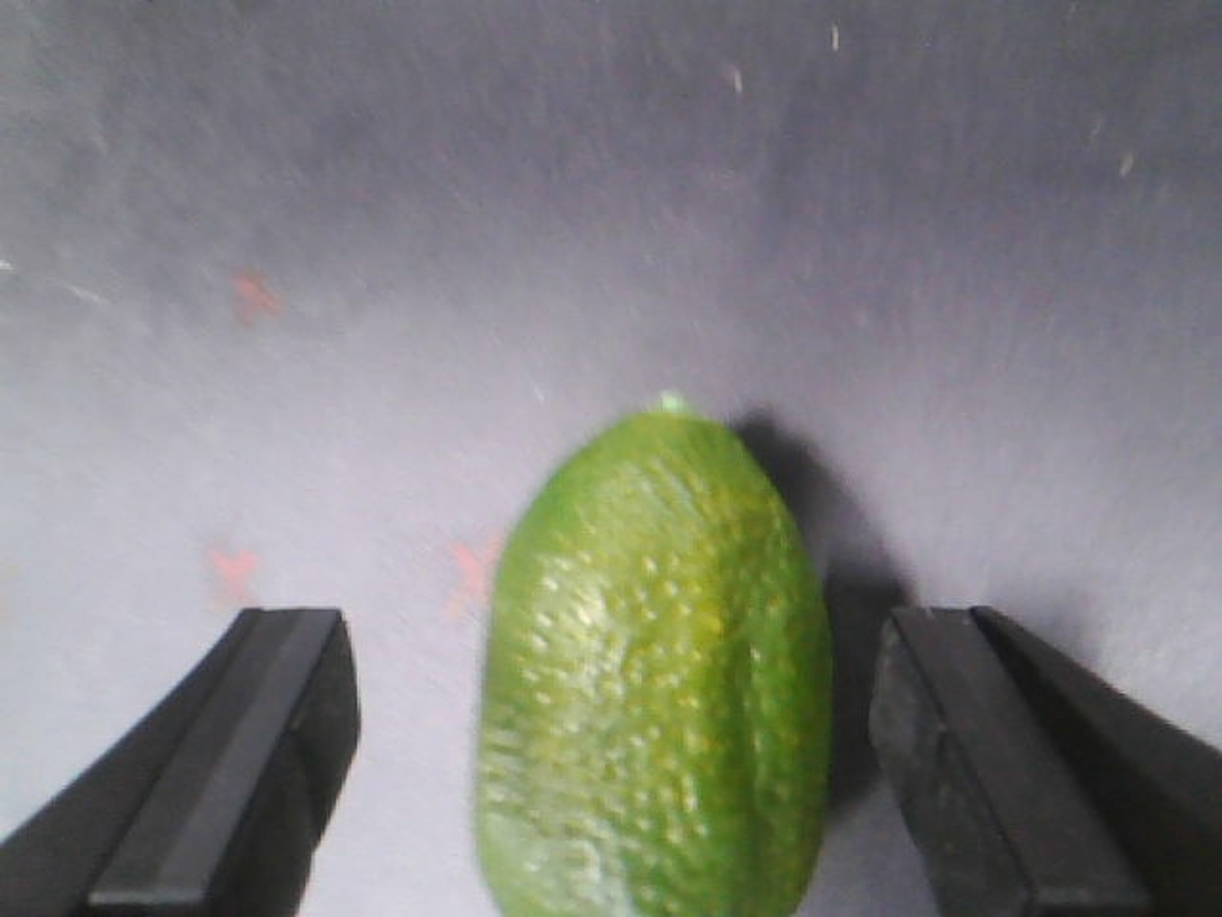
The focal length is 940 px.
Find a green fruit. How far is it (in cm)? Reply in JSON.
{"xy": [655, 721], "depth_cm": 11.5}
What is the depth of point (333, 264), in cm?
18.5
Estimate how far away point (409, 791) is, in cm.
16.7
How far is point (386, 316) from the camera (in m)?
0.181
